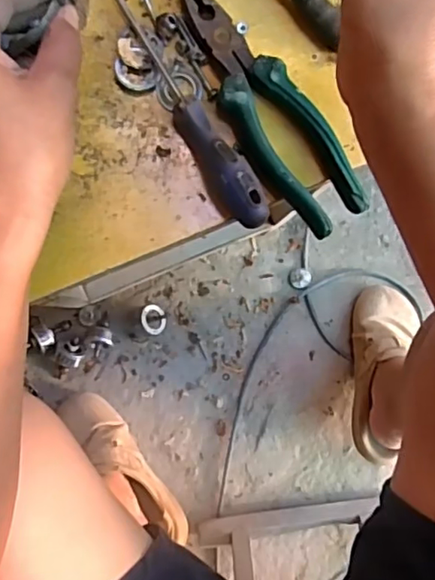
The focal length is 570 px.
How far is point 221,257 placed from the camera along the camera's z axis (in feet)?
2.736

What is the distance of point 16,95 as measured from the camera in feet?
0.878

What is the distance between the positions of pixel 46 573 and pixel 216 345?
0.488 meters

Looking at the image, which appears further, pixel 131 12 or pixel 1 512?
pixel 131 12

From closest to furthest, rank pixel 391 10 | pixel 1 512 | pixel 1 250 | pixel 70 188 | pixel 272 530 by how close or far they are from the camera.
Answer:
1. pixel 391 10
2. pixel 1 250
3. pixel 1 512
4. pixel 70 188
5. pixel 272 530

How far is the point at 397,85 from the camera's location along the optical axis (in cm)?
22.8

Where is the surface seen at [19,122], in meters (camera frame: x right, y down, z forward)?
(-0.093, -0.078, 0.267)

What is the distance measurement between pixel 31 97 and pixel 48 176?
0.125ft

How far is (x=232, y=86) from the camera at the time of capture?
1.277 ft

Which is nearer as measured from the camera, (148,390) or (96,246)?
(96,246)

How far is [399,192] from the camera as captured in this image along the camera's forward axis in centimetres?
25.8

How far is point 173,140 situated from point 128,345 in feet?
1.512

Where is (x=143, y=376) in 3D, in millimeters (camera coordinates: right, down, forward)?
(-105, 123, 814)

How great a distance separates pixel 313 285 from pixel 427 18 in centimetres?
63.6

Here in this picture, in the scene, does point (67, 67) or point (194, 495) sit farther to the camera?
point (194, 495)

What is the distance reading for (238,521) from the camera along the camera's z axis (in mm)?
764

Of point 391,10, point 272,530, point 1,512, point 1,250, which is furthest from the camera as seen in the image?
point 272,530

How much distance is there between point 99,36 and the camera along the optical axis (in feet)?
1.312

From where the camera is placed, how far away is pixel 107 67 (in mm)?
400

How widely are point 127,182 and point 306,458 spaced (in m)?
0.555

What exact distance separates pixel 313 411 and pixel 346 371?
0.246 ft

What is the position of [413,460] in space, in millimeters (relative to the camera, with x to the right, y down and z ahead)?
(141, 122, 408)

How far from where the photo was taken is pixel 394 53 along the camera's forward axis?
223mm
